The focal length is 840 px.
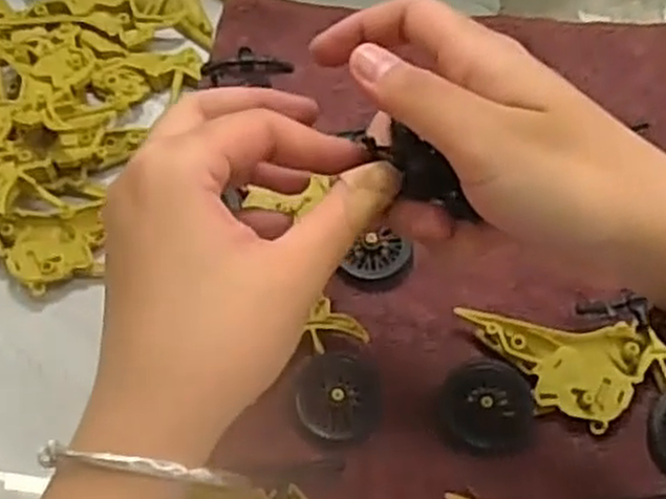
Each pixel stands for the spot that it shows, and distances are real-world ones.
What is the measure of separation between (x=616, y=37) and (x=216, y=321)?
1.012 ft

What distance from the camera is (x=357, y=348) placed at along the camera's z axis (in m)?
0.362

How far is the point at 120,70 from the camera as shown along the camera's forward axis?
44.5 centimetres

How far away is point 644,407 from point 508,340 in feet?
0.201

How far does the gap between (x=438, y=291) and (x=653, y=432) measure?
10.6 centimetres

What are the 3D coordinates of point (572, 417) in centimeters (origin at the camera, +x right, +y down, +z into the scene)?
(9.9, 7.0, 34.7)

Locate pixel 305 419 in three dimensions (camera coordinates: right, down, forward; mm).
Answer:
(-11, 70, 344)

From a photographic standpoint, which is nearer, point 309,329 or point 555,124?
point 555,124

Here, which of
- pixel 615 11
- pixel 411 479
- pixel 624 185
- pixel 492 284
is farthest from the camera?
pixel 615 11

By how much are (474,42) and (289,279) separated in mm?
93

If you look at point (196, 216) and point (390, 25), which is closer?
point (196, 216)

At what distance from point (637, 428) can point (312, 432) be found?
0.133 meters

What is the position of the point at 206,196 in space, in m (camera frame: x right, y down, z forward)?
(-0.036, -0.015, 0.238)

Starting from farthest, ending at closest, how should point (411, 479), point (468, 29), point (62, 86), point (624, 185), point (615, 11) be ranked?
point (615, 11)
point (62, 86)
point (411, 479)
point (468, 29)
point (624, 185)

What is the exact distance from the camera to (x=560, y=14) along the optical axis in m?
0.463

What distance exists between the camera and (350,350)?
361 millimetres

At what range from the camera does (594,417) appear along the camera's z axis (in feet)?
1.132

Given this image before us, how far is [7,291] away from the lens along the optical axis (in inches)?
15.58

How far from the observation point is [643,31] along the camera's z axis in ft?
1.454

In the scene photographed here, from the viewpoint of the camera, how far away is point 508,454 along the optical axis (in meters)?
0.339

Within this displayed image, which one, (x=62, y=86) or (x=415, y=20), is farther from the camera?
(x=62, y=86)

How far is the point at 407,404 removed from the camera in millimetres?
350

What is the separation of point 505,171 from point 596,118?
0.102 feet
